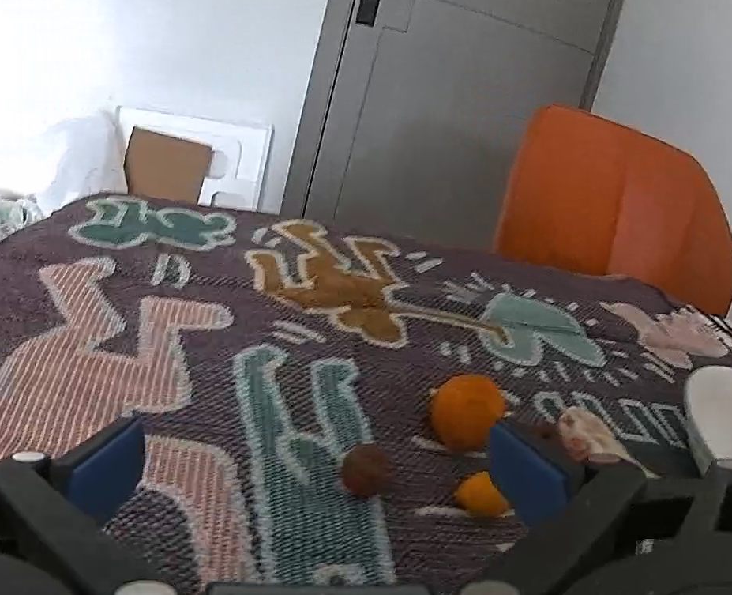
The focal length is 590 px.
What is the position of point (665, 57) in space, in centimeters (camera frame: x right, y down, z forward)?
(84.6, -65.6, 138.7)

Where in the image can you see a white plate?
(714, 412)

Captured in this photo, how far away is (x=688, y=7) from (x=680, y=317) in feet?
3.956

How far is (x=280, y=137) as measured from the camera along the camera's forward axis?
65.02 inches

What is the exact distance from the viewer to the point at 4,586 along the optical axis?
5.3 centimetres

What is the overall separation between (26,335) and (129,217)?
180 millimetres

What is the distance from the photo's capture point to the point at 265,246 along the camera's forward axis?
459 mm

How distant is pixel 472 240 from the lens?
1899 mm

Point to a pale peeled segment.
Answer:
(584, 433)

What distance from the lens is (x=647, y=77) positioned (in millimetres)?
1465

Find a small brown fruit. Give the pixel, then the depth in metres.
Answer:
(365, 470), 0.252 metres

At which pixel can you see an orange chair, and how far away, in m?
(613, 204), 0.869 m

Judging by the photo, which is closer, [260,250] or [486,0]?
[260,250]

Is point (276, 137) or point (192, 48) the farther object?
point (276, 137)

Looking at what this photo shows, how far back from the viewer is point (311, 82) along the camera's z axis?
1.587 meters

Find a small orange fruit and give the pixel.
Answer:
(481, 495)

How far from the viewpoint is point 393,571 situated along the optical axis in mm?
225

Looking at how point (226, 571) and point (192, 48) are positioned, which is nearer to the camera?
point (226, 571)

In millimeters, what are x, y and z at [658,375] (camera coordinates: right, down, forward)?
(242, 65, 440)

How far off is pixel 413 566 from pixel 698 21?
1575 mm

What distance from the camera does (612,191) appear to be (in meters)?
0.863

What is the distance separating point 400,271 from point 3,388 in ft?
1.061
